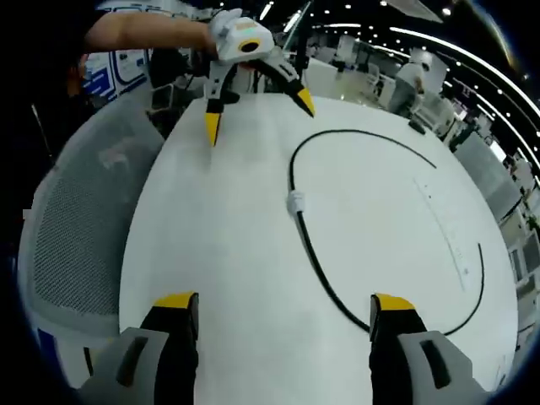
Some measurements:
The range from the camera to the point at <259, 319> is 159 mm.
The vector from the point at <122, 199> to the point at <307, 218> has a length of 296 mm.
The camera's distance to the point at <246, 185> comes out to 256 mm.
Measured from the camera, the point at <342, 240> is 219 mm away.
